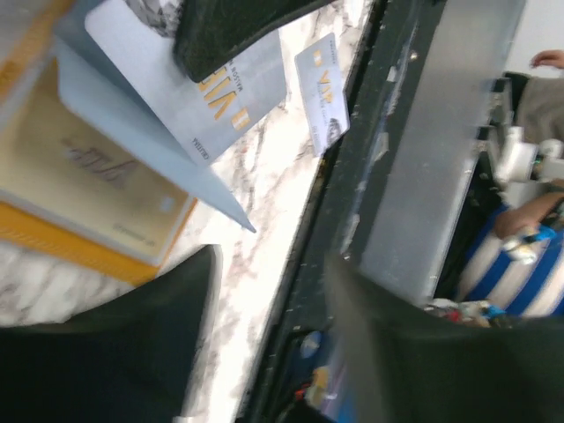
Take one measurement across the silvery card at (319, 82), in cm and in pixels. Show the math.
Real size ≈ 8.5 cm
Edges: (313, 43), (331, 144)
Size in pixels = √((331 − 313)² + (144 − 43)²) = 103 px
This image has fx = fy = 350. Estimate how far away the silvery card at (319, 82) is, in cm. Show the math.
Depth = focal length × real size / size in pixels = 350 × 8.5 / 103 = 28.9 cm
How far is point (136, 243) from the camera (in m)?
0.175
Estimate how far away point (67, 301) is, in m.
0.164
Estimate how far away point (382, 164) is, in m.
0.405
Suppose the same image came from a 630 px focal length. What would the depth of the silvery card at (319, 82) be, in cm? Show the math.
Depth = focal length × real size / size in pixels = 630 × 8.5 / 103 = 52.0 cm
